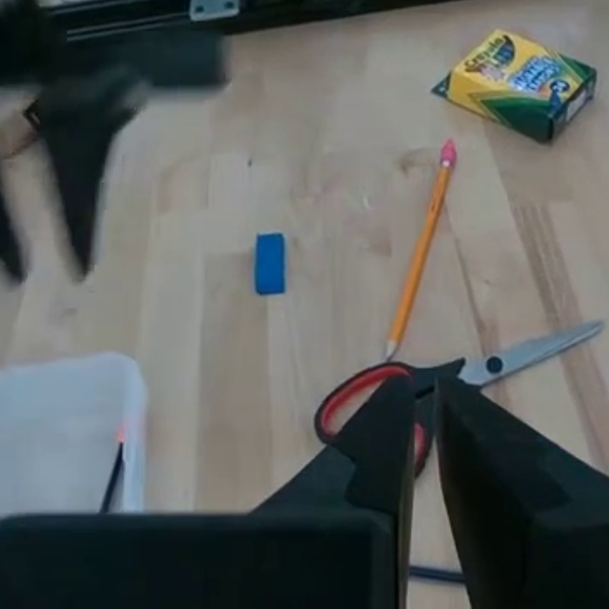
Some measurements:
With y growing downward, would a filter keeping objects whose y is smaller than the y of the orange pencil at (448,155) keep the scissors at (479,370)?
no
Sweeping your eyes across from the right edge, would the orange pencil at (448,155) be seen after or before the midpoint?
before
